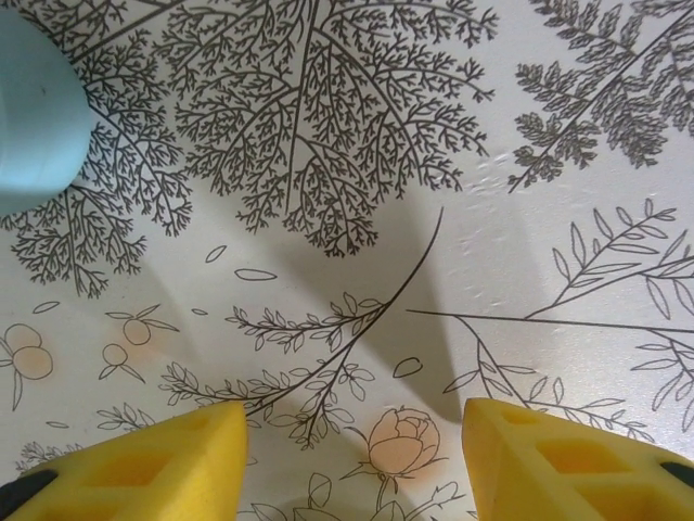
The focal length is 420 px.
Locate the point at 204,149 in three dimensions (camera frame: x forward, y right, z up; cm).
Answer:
(8.6, -3.0, 2.3)

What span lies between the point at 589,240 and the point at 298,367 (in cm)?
6.7

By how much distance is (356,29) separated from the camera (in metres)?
0.078

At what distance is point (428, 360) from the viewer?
9.3 centimetres

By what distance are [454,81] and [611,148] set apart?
32 millimetres

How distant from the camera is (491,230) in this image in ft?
0.276

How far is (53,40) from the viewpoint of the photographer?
8.4cm

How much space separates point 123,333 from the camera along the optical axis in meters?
0.099

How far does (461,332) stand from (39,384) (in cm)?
10.5

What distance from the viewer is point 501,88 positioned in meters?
0.077

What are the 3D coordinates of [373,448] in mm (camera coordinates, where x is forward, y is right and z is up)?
(100, 6, -45)

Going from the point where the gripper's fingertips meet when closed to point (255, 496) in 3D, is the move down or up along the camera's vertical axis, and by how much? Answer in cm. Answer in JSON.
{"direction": "down", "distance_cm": 2.5}

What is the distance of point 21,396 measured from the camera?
0.353ft

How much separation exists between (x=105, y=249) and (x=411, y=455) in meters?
0.085

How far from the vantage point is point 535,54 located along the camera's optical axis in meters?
0.075

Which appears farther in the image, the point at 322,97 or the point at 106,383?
the point at 106,383

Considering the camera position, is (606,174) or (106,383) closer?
(606,174)

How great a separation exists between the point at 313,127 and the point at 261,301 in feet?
0.126

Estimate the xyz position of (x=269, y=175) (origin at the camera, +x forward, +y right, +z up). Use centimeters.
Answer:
(8.6, -1.6, 1.7)

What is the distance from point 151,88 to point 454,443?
101 mm

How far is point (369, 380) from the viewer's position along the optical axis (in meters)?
0.095

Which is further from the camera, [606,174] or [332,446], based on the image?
[332,446]

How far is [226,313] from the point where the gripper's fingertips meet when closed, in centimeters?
3.8

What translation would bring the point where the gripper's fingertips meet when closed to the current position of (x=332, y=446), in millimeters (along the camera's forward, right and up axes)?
(8, -5, -9)

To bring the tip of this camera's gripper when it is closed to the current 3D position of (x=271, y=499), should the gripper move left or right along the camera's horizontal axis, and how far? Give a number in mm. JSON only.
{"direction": "left", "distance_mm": 21}
